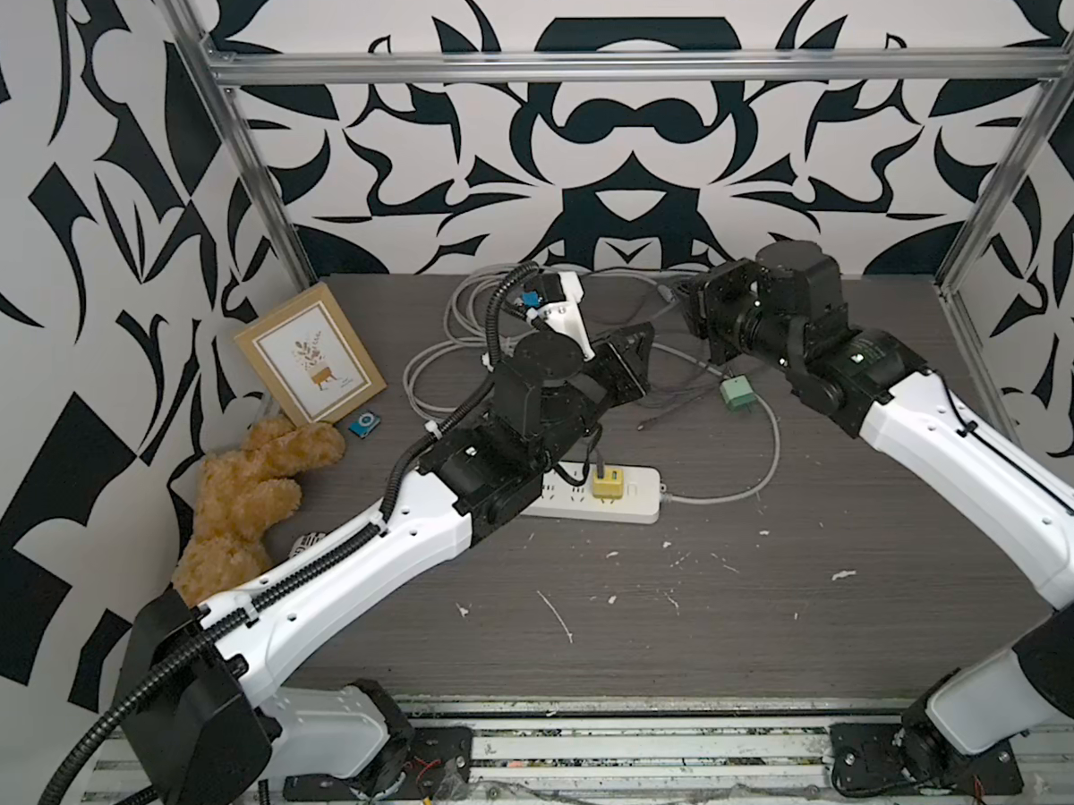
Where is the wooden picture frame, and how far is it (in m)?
(305, 353), 0.985 m
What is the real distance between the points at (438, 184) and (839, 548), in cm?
82.7
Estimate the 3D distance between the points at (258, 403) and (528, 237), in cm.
53.0
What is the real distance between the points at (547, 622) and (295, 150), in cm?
79.9
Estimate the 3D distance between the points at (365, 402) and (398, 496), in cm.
57.9
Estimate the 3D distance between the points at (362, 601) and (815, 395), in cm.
37.8
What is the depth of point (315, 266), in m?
1.247
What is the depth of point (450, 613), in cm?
85.9
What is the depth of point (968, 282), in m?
1.236
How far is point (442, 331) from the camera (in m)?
1.132
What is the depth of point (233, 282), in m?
1.039
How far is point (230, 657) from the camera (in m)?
0.408
